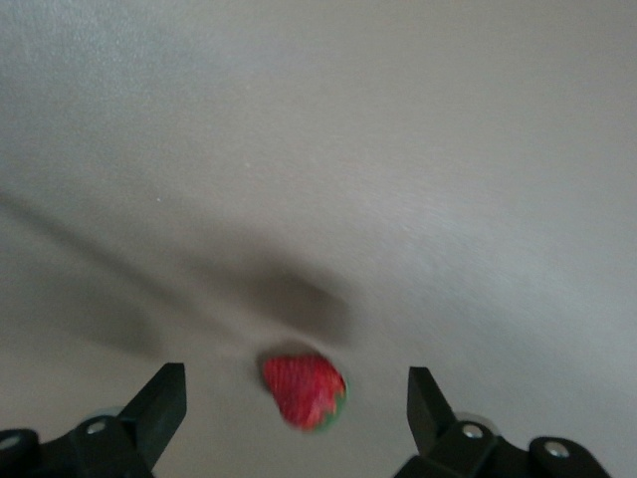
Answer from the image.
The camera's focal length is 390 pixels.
The span of the strawberry from edge to edge is 3 centimetres.
